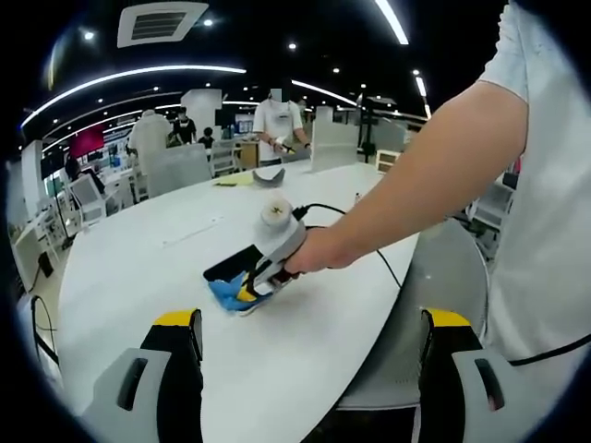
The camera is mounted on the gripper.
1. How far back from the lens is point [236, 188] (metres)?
0.975 m.
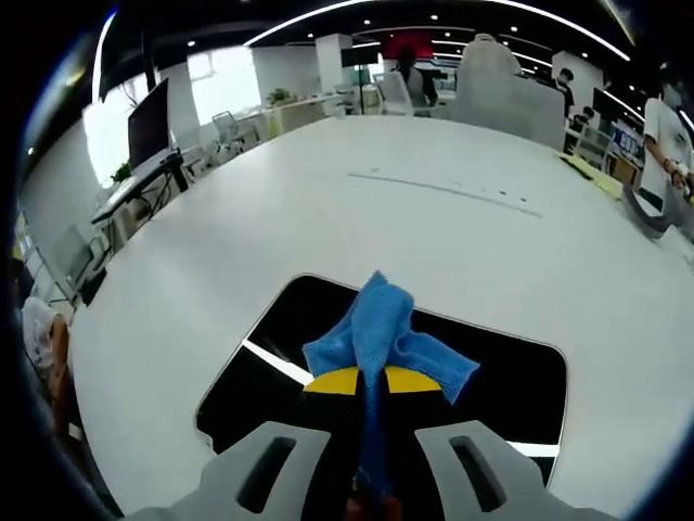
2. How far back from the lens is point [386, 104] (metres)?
1.694 m.
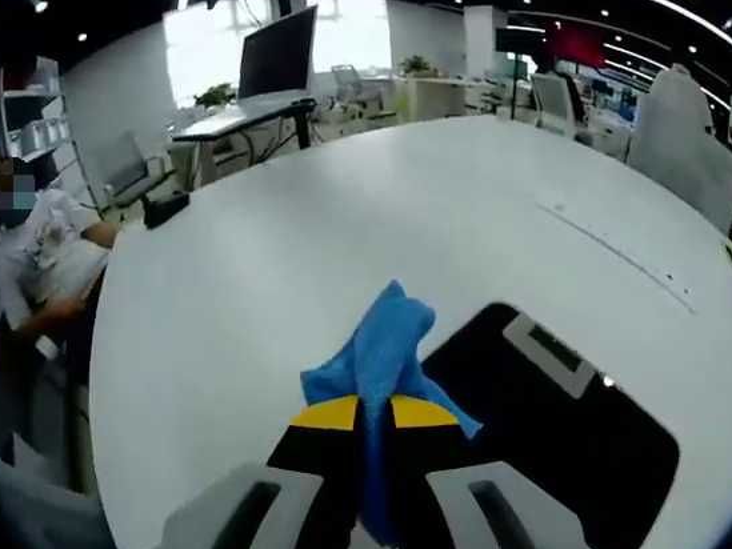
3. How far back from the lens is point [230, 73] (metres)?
2.978 m.
